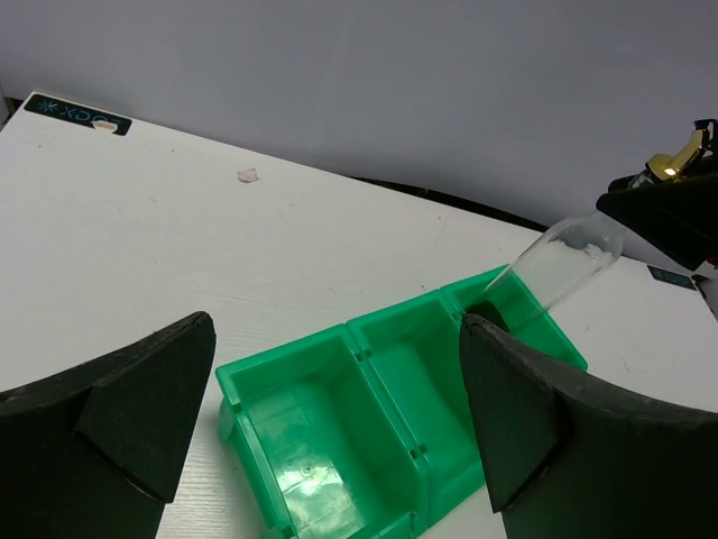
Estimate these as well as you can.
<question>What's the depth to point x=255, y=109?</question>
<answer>I'd estimate 57.3 centimetres.</answer>
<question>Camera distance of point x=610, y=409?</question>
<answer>Its depth is about 6.9 centimetres.</answer>
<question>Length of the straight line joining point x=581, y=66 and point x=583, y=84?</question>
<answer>Roughly 2.7 centimetres.</answer>
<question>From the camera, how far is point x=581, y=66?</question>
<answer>Somewhere near 54.7 centimetres.</answer>
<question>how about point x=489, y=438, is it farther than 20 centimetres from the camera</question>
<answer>no</answer>
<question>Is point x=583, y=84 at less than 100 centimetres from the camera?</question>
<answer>yes</answer>
